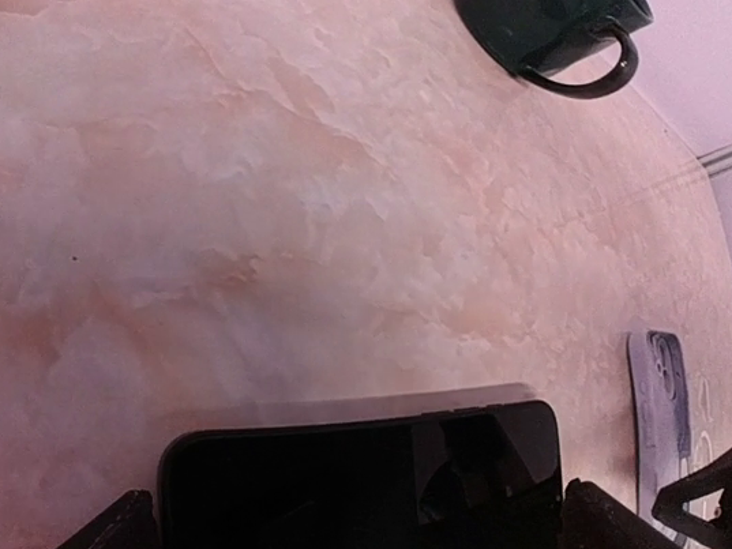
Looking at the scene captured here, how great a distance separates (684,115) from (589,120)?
361 mm

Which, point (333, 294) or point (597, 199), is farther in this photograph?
point (597, 199)

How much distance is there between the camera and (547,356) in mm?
200

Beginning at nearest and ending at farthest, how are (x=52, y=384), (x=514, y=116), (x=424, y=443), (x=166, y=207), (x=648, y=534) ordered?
1. (x=648, y=534)
2. (x=52, y=384)
3. (x=166, y=207)
4. (x=424, y=443)
5. (x=514, y=116)

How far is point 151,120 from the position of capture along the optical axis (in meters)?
0.12

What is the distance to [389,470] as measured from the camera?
5.11 inches

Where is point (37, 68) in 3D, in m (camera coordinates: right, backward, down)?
(-0.091, -0.104, -0.058)

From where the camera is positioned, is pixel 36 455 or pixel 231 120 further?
pixel 231 120

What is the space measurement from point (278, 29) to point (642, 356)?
0.844ft

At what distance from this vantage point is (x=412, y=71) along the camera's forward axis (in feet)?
0.65

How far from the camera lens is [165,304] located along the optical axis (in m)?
0.11

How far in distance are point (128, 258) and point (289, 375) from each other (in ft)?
0.17

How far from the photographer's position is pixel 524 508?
6.12 inches

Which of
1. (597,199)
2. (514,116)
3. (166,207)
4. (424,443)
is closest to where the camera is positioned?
(166,207)

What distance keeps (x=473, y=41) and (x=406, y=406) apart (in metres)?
0.20

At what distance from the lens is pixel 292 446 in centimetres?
11.7

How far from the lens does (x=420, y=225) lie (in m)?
0.17

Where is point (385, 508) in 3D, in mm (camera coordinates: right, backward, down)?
(6, -125, 66)

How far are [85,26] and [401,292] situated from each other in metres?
0.13

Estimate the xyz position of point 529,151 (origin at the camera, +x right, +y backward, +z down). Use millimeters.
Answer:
(86, -239, -65)

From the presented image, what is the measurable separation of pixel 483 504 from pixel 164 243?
12.8cm

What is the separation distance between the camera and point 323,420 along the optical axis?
13.0 cm

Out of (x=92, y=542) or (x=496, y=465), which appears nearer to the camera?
(x=92, y=542)
